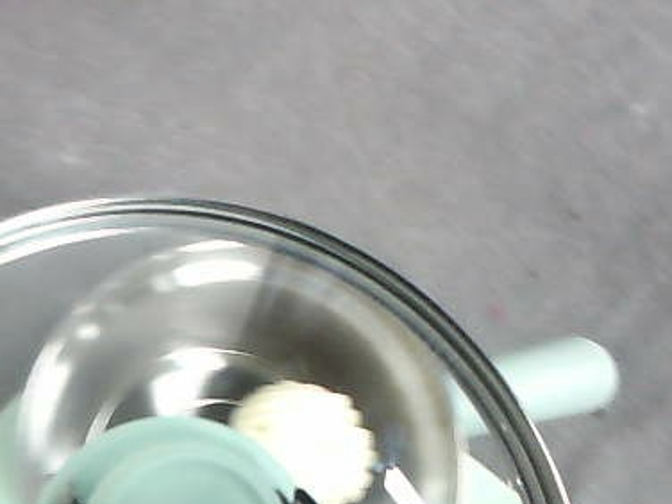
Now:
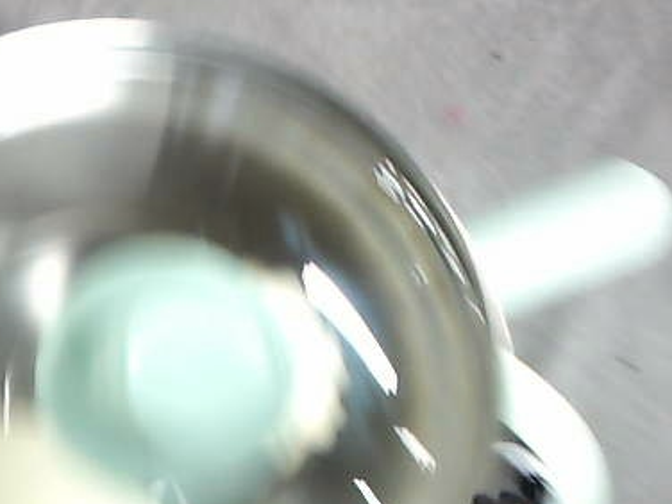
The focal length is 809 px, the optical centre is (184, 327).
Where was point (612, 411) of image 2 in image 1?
out of view
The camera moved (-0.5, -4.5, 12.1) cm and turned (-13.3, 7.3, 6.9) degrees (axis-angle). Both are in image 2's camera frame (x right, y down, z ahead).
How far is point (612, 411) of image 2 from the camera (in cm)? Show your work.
Same point in image 1: out of view, so can't triangulate
Depth ≈ 35.1 cm
